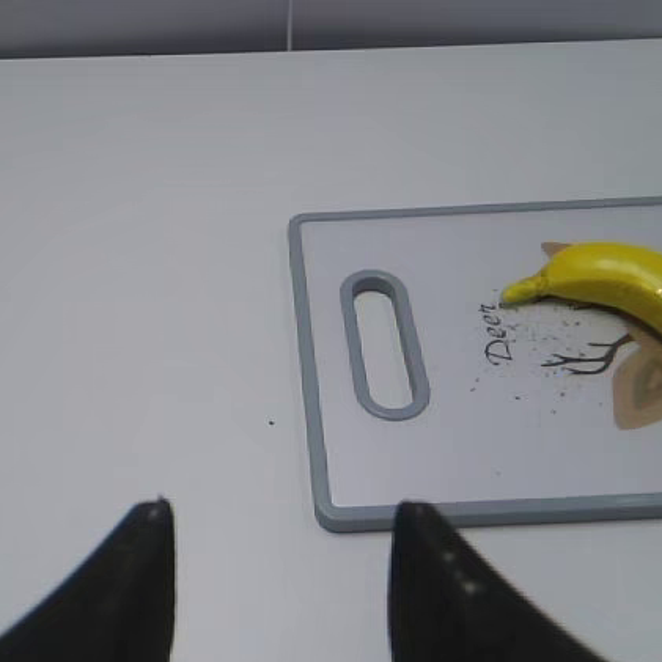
### Should the operator aim the camera further right or left to frame the board near 549,409 in the middle?
right

### Suppose someone pokes the banana near 629,279 so it slides right in the picture; does it go away from the centre or toward the centre of the frame?
away from the centre

